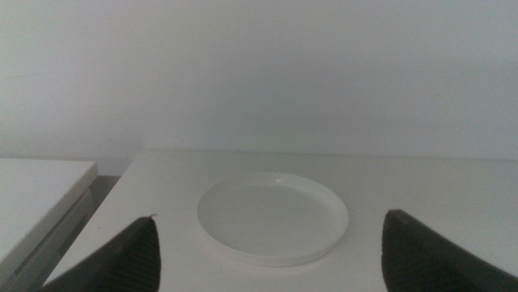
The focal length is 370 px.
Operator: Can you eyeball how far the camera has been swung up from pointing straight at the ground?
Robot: ~67°.
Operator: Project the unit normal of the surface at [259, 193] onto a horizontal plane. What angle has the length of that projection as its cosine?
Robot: ~88°.
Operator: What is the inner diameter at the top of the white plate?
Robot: ~18.3 centimetres.
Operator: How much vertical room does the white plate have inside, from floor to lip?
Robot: ~1.5 centimetres.
